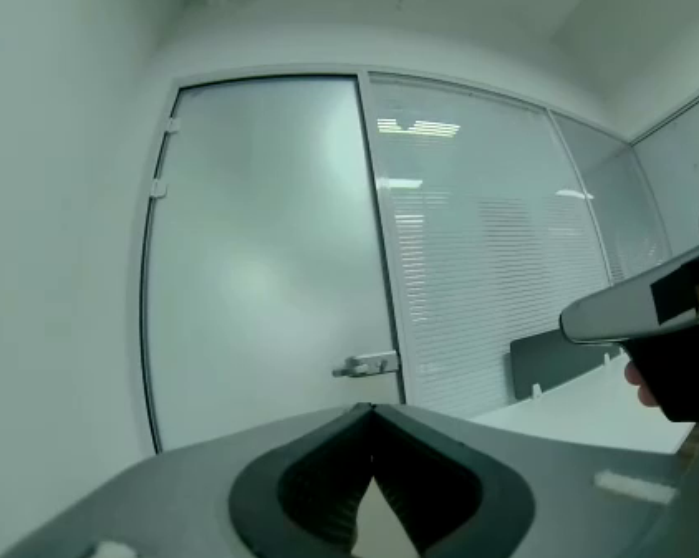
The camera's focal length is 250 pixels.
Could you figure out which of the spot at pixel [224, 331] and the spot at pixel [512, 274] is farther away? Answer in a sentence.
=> I'd go with the spot at pixel [512, 274].
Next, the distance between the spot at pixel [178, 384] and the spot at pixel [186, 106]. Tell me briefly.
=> roughly 120.0 cm
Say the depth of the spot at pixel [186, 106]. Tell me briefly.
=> 94.3 cm from the camera.
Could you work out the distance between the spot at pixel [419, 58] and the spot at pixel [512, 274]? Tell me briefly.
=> approx 134.0 cm
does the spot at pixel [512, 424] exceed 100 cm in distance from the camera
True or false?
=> False
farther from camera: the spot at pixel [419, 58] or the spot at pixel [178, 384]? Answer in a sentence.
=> That's the spot at pixel [419, 58].
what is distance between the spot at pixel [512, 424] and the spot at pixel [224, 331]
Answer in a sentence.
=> It comes to 96.2 cm.
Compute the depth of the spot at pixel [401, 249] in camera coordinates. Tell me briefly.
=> Estimated at 87.6 cm.
